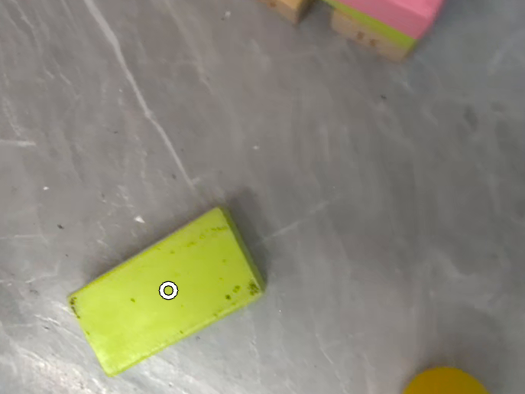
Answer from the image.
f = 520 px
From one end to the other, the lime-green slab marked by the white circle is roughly 6 centimetres.
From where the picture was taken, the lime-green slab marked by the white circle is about 17 centimetres away.
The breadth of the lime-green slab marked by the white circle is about 3 centimetres.
